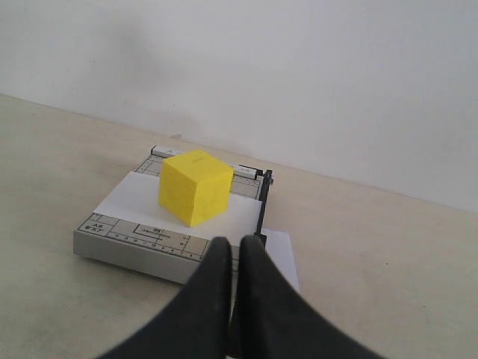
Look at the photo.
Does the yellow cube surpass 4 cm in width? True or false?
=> true
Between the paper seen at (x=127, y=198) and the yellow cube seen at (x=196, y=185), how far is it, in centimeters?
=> approx 11 cm
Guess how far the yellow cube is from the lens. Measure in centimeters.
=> The camera is 39 cm from the yellow cube.
